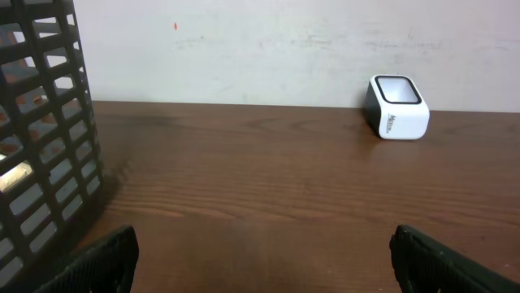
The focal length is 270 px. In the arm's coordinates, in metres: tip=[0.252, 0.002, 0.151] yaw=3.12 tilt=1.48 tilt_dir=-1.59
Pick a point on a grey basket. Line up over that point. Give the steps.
Grey basket: pixel (51, 175)
Spot straight below the gripper: below the picture
Error right in the picture ≈ -0.182 m
Error up in the picture ≈ 0.117 m
Picture right, in the arm's axes = (cos(yaw), sin(yaw)) = (cos(3.12), sin(3.12)) = (-1.000, 0.022)
Picture up, in the arm's axes = (-sin(yaw), cos(yaw)) = (-0.022, -1.000)
Move = error right × picture right + error up × picture up = -0.182 × (-1.000, 0.022) + 0.117 × (-0.022, -1.000) = (0.179, -0.121) m
Goal = tip + move = (0.252, 0.002) + (0.179, -0.121) = (0.431, -0.119) m
Distance to move = √(0.179² + (-0.121)²) = 0.216 m
Lined up before moving (within 0.02 m)? 0.216 ≥ 0.02, so no
